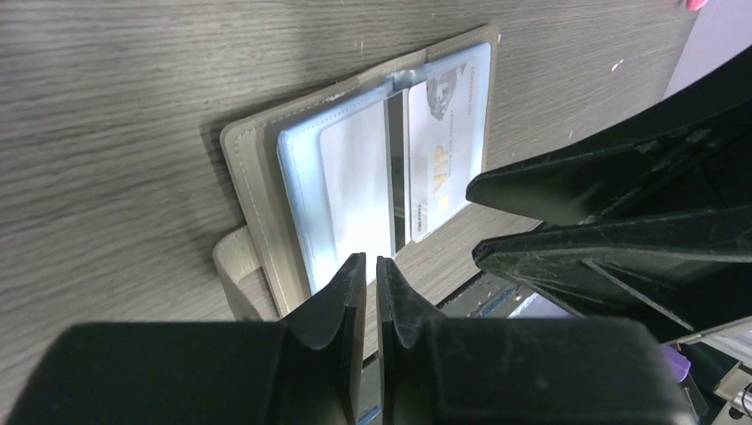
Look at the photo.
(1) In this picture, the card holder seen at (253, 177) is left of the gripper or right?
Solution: left
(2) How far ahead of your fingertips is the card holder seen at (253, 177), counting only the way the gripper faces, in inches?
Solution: 0.7
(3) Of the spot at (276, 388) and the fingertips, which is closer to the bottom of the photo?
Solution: the spot at (276, 388)
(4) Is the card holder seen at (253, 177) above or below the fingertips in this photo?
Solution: above
